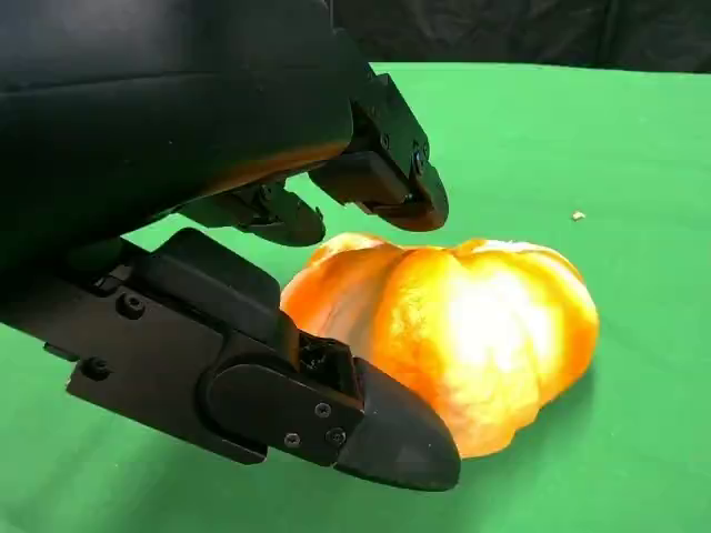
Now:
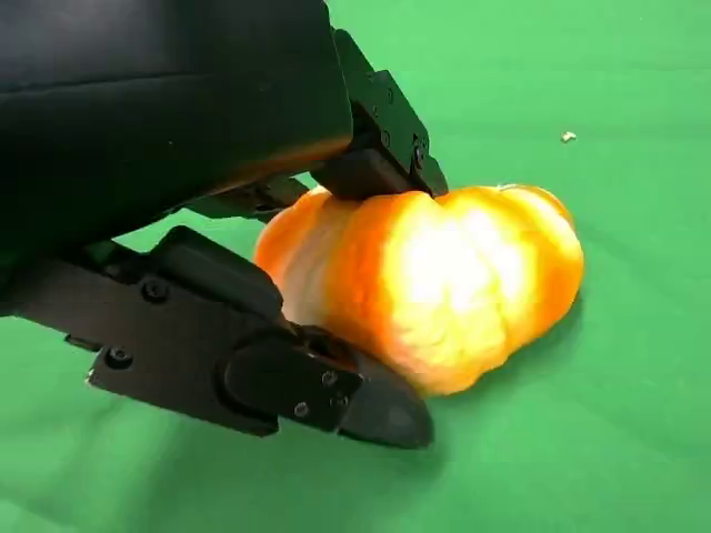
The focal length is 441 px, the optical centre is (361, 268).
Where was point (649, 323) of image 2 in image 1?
[662, 398]
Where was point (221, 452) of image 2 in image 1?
[241, 479]
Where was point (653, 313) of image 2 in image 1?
[666, 390]
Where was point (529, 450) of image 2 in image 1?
[549, 506]
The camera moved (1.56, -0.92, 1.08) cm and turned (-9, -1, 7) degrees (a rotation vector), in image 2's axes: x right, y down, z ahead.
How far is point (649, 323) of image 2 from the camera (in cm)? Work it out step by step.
Match in image 1: (662, 398)
Lens distortion: small
With the camera's turn undone = (662, 398) rotated by (9, 1, -7) degrees = (674, 290)
Disparity in y = 290 - 323 = -33 px
Pixels from centre = 290 - 268 = 22 px
Depth = (focal length * move down - pixels from centre * move ahead) / disparity = (441 * (-0.92) - 22 * 1.08) / (-33) = (-405.72 - 23.76) / (-33) = -429.48 / (-33) = 13.0 cm
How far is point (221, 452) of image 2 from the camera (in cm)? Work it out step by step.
Match in image 1: (241, 479)
Lens distortion: small
With the camera's turn undone = (241, 479) rotated by (9, 1, -7) degrees = (277, 410)
Disparity in x = 277 - 221 = 56 px
Pixels from centre = 277 - 361 = -84 px
Depth = (focal length * move right - pixels from centre * move ahead) / disparity = (441 * 1.56 - (-84) * 1.08) / 56 = (687.96 - (-90.72)) / 56 = 778.68 / 56 = 13.9 cm
